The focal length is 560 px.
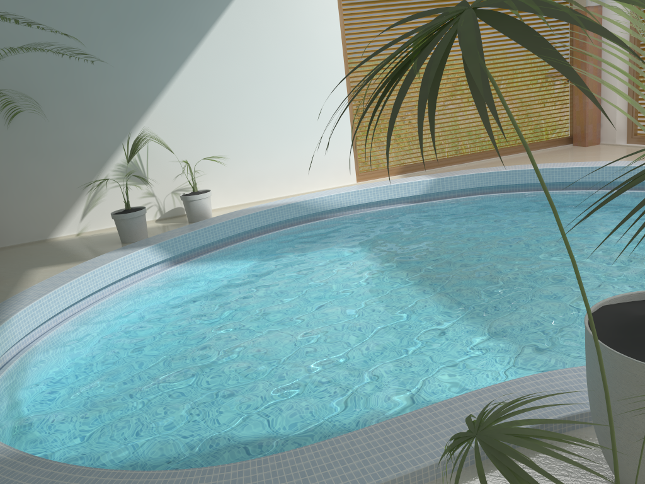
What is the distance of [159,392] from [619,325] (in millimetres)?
2818

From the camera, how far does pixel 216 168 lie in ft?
25.8

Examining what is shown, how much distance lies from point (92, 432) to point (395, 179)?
580cm

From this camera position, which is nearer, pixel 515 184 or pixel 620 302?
pixel 620 302

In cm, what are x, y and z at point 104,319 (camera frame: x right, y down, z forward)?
(-199, 70, 508)

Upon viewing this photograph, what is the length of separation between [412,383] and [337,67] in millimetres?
5777

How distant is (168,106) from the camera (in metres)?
7.49

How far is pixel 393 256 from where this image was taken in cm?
582

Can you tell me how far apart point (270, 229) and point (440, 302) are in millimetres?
3427

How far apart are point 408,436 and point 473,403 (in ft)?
1.24

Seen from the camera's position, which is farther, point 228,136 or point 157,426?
point 228,136

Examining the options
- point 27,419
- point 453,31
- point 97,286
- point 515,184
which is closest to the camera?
point 453,31

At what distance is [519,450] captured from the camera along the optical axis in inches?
91.2

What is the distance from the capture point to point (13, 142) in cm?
702

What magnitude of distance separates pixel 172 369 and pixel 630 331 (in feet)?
9.95

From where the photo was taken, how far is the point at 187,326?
4688mm

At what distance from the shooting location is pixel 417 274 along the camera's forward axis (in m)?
5.21

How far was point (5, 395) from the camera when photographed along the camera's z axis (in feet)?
12.8

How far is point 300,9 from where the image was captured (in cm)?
773

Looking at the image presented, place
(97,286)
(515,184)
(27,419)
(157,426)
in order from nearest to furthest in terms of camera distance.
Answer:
(157,426), (27,419), (97,286), (515,184)

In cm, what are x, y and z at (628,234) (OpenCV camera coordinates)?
(305, -7, 557)

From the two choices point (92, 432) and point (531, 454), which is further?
point (92, 432)

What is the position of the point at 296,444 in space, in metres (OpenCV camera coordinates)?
(-0.14, 1.07, 2.96)
